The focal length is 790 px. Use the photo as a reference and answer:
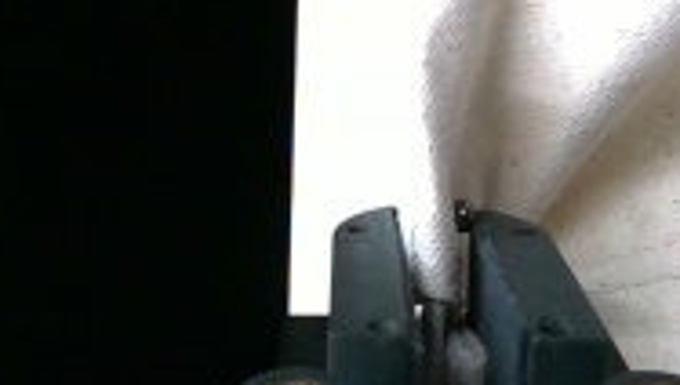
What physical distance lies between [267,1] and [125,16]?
0.25 metres

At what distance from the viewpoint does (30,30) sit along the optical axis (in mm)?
1181

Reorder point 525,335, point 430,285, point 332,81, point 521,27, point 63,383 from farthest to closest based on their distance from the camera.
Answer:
point 63,383 > point 332,81 > point 521,27 > point 430,285 > point 525,335

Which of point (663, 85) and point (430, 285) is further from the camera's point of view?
point (663, 85)

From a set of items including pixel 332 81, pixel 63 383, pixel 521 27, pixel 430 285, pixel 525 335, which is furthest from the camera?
pixel 63 383

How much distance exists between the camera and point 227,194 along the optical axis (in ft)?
4.43

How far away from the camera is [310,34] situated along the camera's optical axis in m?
0.68

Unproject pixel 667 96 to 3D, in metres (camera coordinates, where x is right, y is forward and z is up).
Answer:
(0.070, 0.167, 0.021)

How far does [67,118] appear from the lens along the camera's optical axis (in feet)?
3.99

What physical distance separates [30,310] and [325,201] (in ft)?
2.38

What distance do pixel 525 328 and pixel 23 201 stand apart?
121.7 centimetres

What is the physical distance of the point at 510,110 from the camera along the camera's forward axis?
160 mm

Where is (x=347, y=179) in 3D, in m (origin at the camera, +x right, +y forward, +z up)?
(0.006, 0.644, 0.010)

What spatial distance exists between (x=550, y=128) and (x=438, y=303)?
2.79 inches

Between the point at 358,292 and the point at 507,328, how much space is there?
0.67 inches

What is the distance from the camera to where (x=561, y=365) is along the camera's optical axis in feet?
0.25

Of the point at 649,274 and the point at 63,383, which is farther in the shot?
the point at 63,383

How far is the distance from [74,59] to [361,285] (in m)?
1.21

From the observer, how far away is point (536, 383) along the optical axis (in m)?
0.08

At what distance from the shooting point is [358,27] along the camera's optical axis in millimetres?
628

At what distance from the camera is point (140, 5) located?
1.26 m

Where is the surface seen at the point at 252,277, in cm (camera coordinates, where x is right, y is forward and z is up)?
(-15.1, 138.7, -15.0)

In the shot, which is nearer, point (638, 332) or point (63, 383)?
point (638, 332)
